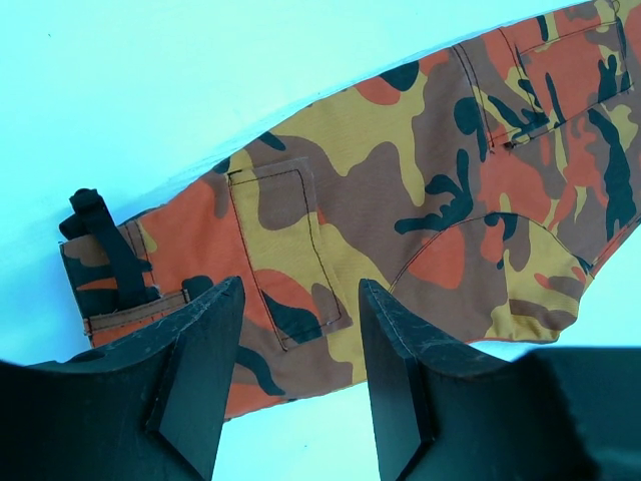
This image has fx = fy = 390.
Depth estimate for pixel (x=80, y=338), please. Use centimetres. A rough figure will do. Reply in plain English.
In camera coordinates, pixel (x=80, y=338) has a depth of 27 cm.
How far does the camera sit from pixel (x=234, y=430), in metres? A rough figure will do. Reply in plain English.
From the viewpoint of this photo, pixel (x=234, y=430) is 0.32 m away.
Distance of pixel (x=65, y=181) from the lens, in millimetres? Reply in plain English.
The estimated depth of pixel (x=65, y=181) from the camera is 265 mm.
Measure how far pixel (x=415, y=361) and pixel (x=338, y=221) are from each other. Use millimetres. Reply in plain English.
The distance from pixel (x=415, y=361) to pixel (x=338, y=221) is 234 mm.
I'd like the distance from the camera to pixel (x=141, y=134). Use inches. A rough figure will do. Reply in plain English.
Looking through the camera, pixel (x=141, y=134) is about 11 in away.
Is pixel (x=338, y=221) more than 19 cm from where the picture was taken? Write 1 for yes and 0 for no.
1
